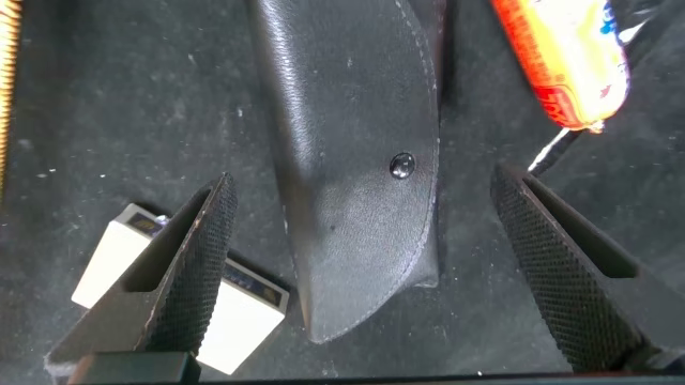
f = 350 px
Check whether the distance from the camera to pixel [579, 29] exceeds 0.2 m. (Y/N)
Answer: N
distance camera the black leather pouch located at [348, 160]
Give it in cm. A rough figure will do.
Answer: Maybe 12 cm.
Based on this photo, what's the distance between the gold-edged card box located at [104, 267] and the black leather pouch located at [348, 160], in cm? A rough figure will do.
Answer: Close to 14 cm.
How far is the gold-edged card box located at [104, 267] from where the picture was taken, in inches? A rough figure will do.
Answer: Roughly 7 in from the viewpoint.
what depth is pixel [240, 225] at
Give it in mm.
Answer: It's roughly 176 mm from the lens.
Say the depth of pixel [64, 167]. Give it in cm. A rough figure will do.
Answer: I'd estimate 17 cm.
